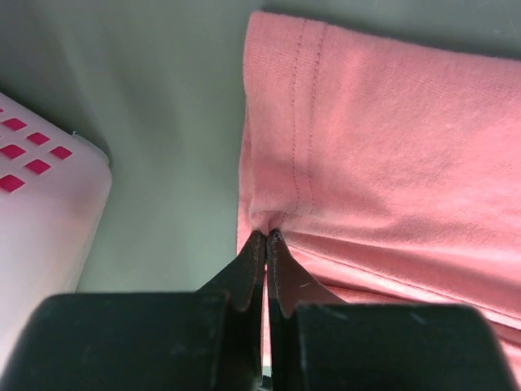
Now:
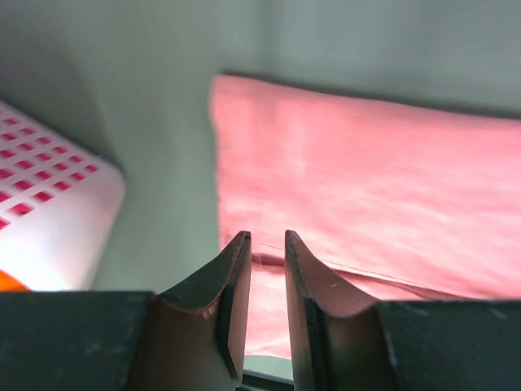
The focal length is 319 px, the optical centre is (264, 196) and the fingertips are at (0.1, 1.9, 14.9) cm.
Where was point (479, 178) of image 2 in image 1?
out of view
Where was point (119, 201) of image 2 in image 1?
[103, 198]
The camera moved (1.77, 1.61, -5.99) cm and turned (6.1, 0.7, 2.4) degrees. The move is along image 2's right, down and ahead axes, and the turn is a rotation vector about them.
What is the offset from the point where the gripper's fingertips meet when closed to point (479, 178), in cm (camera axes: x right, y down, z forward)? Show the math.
Match in image 1: out of view, so can't triangulate
Estimated depth ~ 16.2 cm
Right of the camera ~ 11.1 cm
Down from the camera ~ -0.9 cm
From the fingertips = (right, down, depth) - fingertips = (11.1, -0.9, 16.2) - (0.1, 1.9, 14.9) = (11.0, -2.8, 1.3) cm
Would the fingertips close on that exact spot? no
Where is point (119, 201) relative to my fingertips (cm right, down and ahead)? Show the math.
Match in image 1: (103, 198)
Lens distortion: small
Corrected for the turn = (103, 198) rotated by (-6.1, -0.7, -2.4) degrees = (98, 239)
Shift in y = 239 - 201 = 38 px
Pixels from centre = 239 - 196 = 43 px
Depth = (focal length * move down - pixels from centre * move ahead) / shift = (319 * 1.61 - 43 * (-5.99)) / 38 = (513.59 - (-257.57)) / 38 = 771.16 / 38 = 20.3 cm
Right of the camera = (x - centre x) * depth / focal length = (119 - 264) * 20.3 / 319 = -9.2 cm
Down from the camera = (y - centre y) * depth / focal length = (201 - 196) * 20.3 / 319 = 0.3 cm
From the fingertips = (right, down, depth) - fingertips = (-9.2, 0.3, 20.3) - (0.1, 1.9, 14.9) = (-9.3, -1.6, 5.4) cm
Would the fingertips close on that exact spot? no
